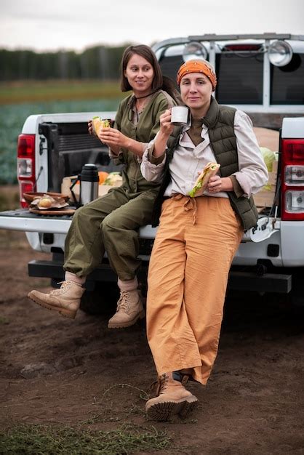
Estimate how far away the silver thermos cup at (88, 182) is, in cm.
527.3
